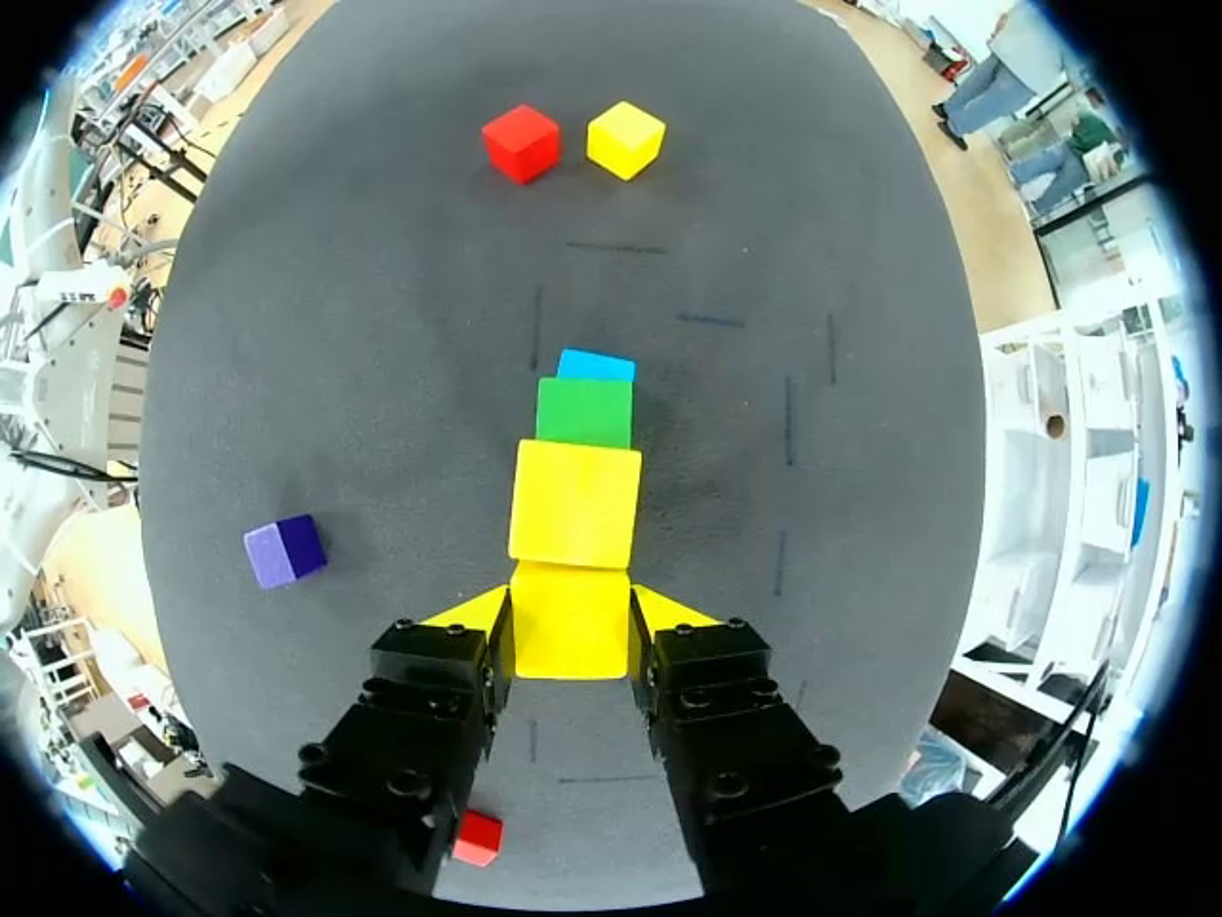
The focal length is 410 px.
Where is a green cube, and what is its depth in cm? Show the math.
Position in the image: (583, 411)
Edges: (537, 413), (631, 413)
Span in the image = 631 - 537 = 94 px
True span ~ 2.9 cm
Depth = focal length * true span / span in the image = 410 * 2.9 / 94 = 12.6 cm
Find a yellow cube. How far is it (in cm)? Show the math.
Position in the image: (575, 491)
Edges: (514, 498), (634, 511)
Span in the image = sqrt((634 - 514)**2 + (511 - 498)**2) = 121 px
True span ~ 2.9 cm
Depth = focal length * true span / span in the image = 410 * 2.9 / 121 = 9.8 cm
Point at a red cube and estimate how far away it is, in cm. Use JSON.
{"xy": [524, 138], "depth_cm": 15.8}
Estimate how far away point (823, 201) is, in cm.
19.4
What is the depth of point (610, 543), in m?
0.097
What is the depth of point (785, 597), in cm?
18.7
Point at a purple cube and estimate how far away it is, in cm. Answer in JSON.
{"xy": [281, 549], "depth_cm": 14.7}
